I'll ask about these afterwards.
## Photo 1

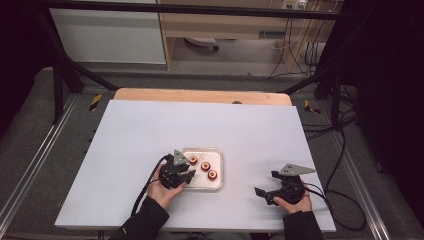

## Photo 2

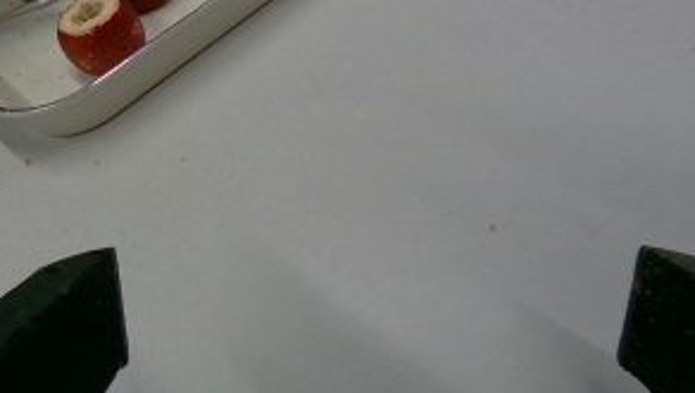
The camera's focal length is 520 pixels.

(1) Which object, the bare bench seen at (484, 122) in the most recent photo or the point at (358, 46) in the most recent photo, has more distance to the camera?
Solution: The point at (358, 46) in the most recent photo.
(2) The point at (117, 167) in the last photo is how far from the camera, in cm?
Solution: 16.7 cm.
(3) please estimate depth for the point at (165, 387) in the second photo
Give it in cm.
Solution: 11.8 cm.
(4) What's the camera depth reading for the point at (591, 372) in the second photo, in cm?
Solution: 10.6 cm.
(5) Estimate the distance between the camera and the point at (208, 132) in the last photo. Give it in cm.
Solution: 17.1 cm.
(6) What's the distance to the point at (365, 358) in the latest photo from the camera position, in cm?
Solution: 11.5 cm.
